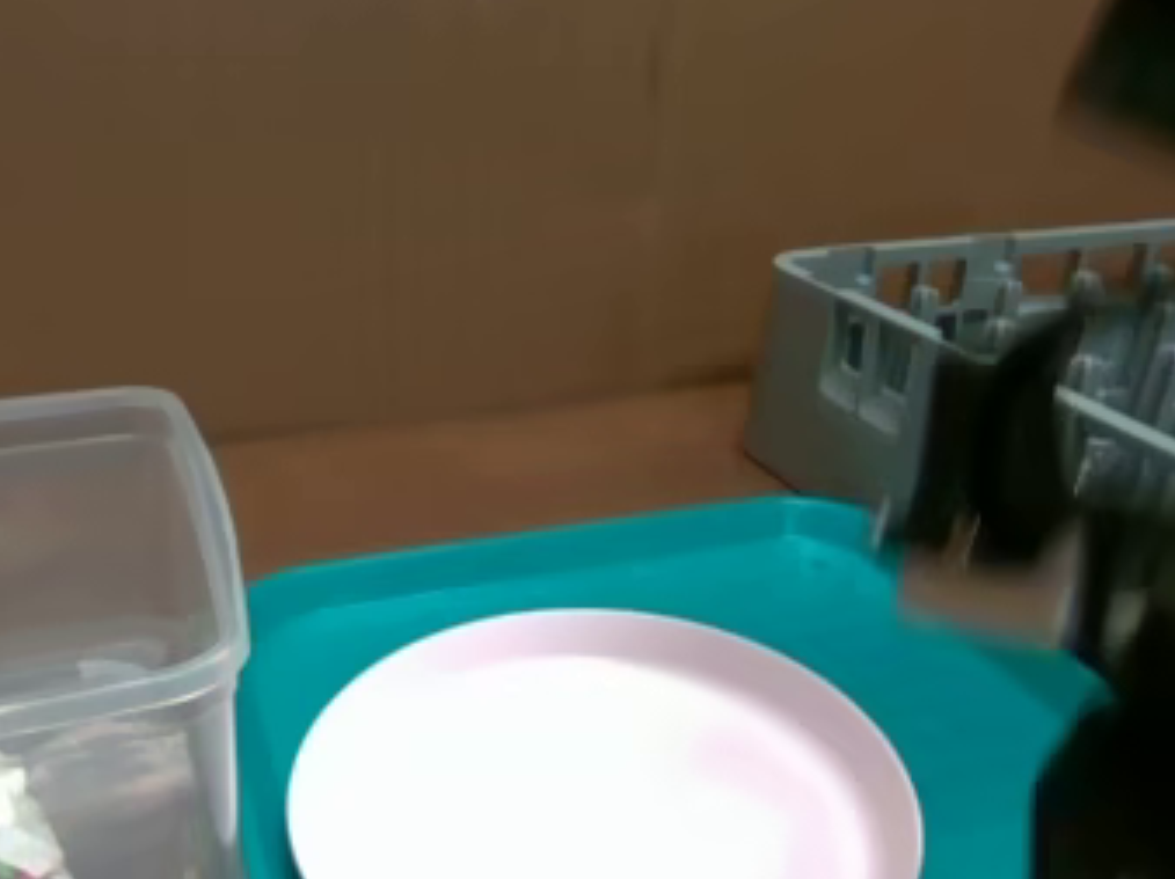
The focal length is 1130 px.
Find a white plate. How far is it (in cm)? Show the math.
Location: (610, 821)
Edge pixels: (300, 862), (903, 782)
Span in the image = sqrt((903 - 300)^2 + (862 - 782)^2) = 608 px
Physical span: about 18.3 cm
Depth = focal length * physical span / span in the image = 1130 * 18.3 / 608 = 34.0 cm
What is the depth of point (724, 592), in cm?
47.9
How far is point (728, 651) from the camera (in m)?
0.406
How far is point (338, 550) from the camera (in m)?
0.509
